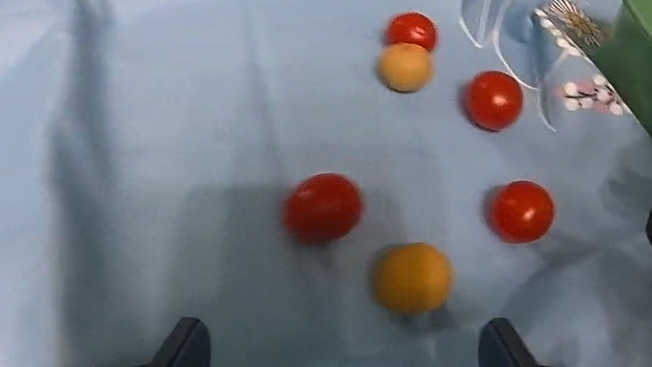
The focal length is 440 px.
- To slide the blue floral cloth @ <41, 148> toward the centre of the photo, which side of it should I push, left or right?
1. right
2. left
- 2.
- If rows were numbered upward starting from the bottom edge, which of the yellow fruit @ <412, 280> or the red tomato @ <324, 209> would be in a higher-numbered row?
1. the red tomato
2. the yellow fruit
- 1.
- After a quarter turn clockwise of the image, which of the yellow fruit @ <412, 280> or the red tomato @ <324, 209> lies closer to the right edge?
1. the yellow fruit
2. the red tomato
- 2.
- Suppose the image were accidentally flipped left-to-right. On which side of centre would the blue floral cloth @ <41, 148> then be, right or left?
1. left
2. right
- 2.
